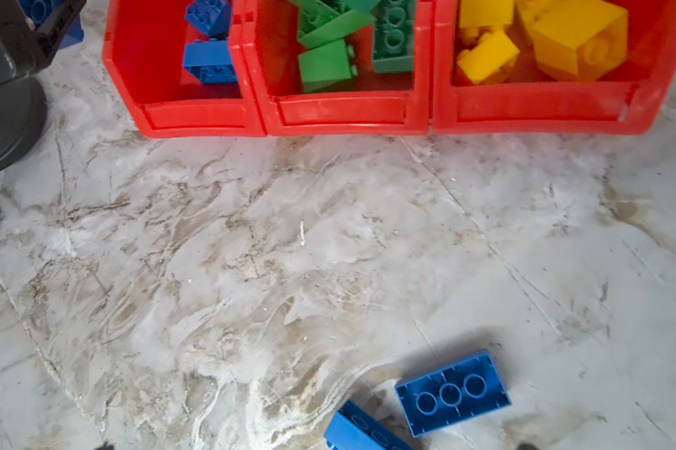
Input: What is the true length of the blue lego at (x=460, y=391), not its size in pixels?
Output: roughly 6.4 centimeters
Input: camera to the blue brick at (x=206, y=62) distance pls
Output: roughly 32.6 centimeters
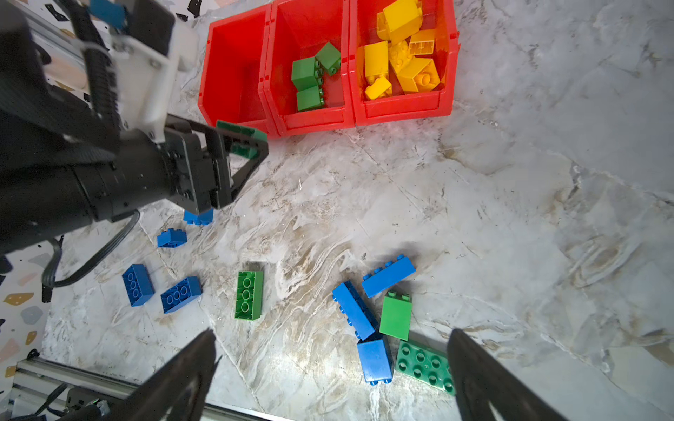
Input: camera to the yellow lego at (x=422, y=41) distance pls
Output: roughly 31.5 centimeters
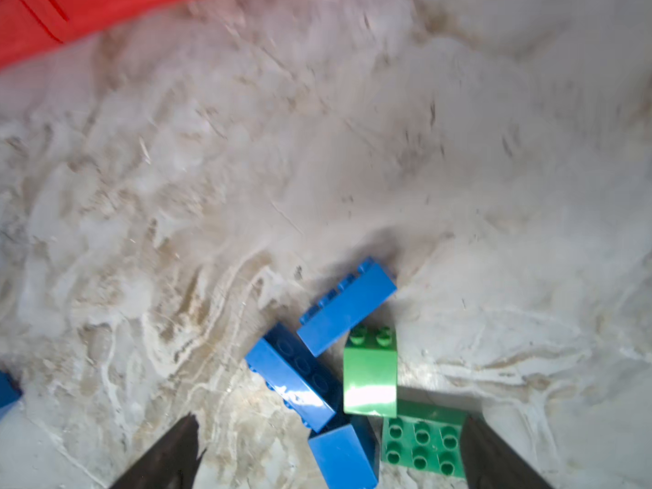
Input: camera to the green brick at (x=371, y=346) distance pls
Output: roughly 18.3 centimeters
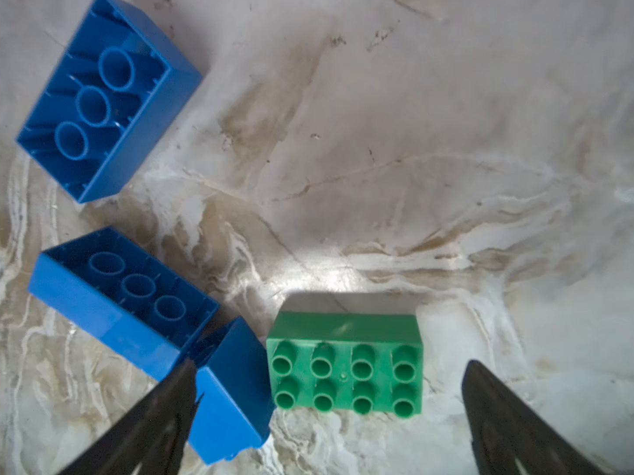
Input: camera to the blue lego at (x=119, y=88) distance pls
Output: roughly 10.2 centimeters
